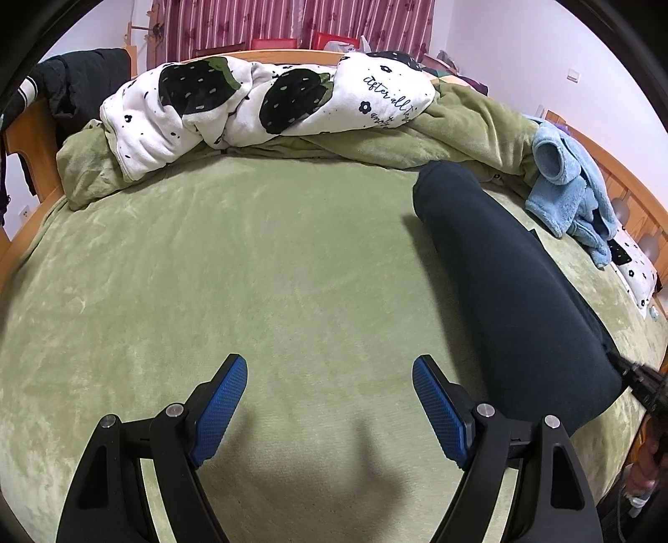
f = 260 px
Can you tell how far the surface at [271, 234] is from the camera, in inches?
Roughly 12.3 in.
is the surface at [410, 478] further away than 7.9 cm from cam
Yep
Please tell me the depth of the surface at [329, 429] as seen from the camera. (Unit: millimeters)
The camera is 177 mm from the surface at [329, 429].
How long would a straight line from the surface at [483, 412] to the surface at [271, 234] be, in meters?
I get 0.296 m.
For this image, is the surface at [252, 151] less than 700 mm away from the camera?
Yep
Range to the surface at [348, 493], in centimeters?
Depth: 14.4 cm.
